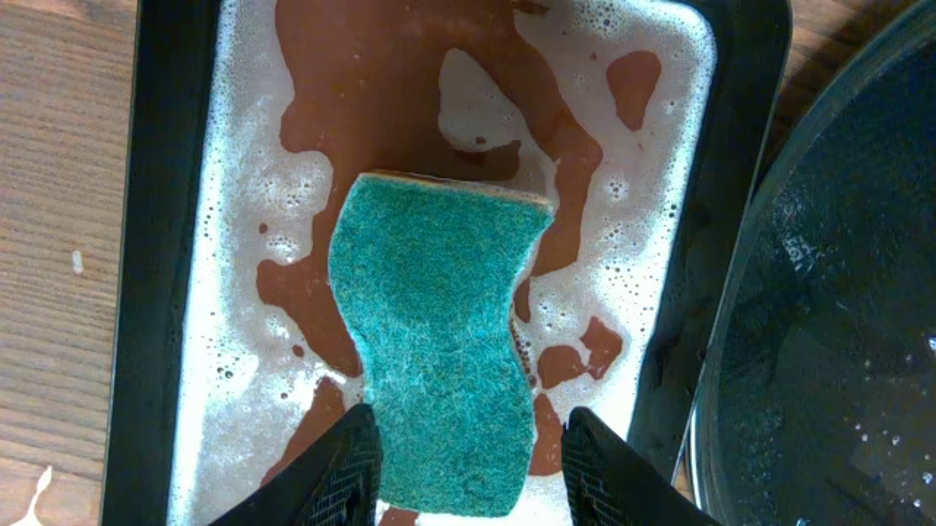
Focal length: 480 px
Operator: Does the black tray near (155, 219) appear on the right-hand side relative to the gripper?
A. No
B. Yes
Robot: A
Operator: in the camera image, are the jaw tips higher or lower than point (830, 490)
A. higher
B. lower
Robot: A
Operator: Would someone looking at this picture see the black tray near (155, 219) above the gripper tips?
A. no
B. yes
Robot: B
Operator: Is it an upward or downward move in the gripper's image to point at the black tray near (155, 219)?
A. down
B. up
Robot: B
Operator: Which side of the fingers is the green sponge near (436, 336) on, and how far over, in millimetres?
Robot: Left 11 millimeters.
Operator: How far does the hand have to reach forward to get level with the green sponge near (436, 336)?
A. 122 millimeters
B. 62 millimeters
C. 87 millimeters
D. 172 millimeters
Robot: B
